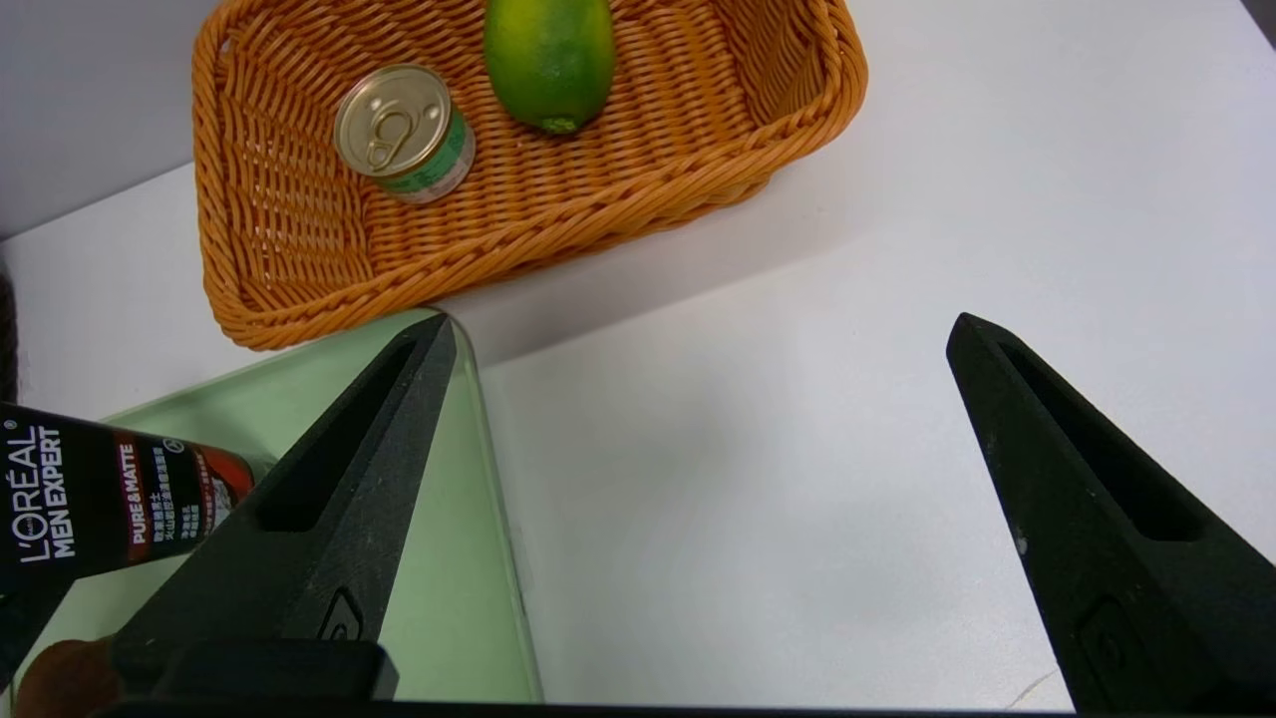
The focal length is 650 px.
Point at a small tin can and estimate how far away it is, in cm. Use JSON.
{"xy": [405, 136], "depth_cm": 33.0}
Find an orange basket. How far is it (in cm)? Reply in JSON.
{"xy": [742, 71], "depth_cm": 33.6}
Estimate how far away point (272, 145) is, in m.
0.335
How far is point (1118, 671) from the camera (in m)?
0.071
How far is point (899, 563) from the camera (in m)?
0.279
